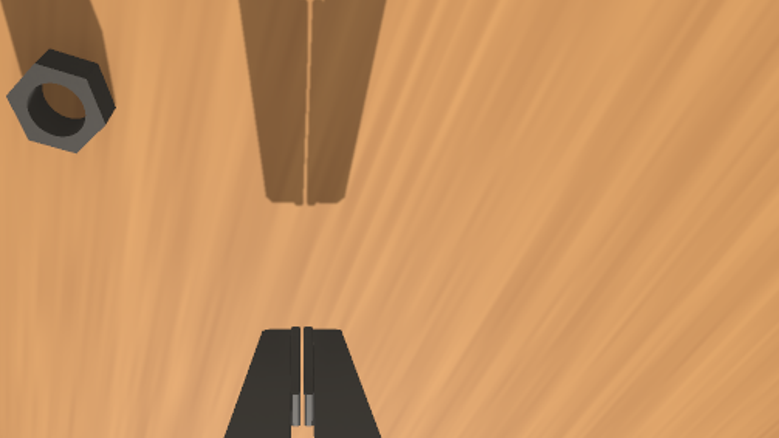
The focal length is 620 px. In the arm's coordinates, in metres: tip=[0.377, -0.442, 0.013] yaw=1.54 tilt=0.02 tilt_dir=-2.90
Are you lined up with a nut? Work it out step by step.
Nut: pixel (48, 119)
Spot straight below the gripper: (302, 292)
Gap right in the picture ≈ -0.051 m
Gap up in the picture ≈ 0.048 m
Picture right, in the arm's axes = (cos(yaw), sin(yaw)) = (cos(1.54), sin(1.54)) = (0.031, 1.000)
Picture up, in the arm's axes = (-sin(yaw), cos(yaw)) = (-1.000, 0.031)
Move = gap right * picture right + gap up * picture up = -0.051 * (0.031, 1.000) + 0.048 * (-1.000, 0.031) = (-0.050, -0.050) m
Goal = tip + move = (0.377, -0.442) + (-0.050, -0.050) = (0.327, -0.492) m
Length of the move = sqrt((-0.050)^2 + (-0.050)^2) = 0.071 m
Lined up (within 0.02 m)? 0.071 >= 0.02, so no
